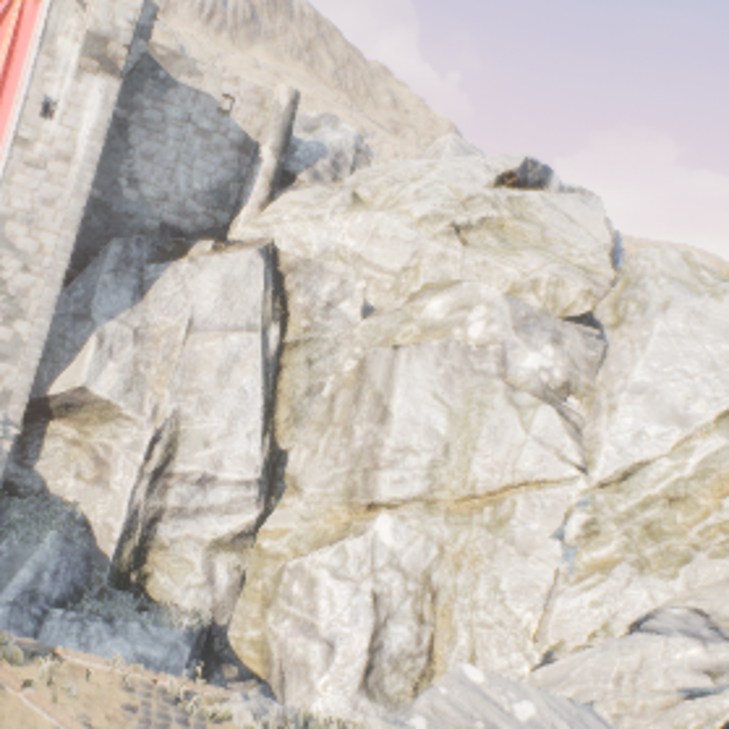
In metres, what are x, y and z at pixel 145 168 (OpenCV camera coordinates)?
(-8.18, -7.19, 30.09)

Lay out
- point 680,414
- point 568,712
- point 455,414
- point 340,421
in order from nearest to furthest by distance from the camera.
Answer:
point 568,712
point 680,414
point 455,414
point 340,421

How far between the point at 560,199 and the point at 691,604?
1827cm

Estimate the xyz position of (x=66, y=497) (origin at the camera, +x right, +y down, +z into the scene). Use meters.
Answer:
(-9.85, 4.39, 26.14)

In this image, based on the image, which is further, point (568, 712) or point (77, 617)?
point (77, 617)

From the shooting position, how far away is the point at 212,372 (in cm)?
2777

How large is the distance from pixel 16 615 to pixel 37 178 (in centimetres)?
1364

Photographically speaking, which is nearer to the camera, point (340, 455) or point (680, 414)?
point (680, 414)

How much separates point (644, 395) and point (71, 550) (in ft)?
56.0

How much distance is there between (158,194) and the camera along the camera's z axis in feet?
99.7

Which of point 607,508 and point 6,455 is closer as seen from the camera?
point 607,508

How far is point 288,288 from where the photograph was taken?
30109mm

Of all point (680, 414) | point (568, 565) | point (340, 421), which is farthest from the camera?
point (340, 421)

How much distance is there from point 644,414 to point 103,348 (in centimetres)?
1668

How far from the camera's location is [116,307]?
28529mm

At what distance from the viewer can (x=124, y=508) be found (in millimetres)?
25497

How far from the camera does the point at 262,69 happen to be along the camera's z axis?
263ft

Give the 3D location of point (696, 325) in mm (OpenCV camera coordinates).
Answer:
(8777, -1015, 24710)

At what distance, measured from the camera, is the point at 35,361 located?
26.3 metres

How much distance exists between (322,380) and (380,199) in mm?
7534

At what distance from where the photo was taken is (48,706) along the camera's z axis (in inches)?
371

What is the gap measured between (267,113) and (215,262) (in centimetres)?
646

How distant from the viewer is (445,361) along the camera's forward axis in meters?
25.8
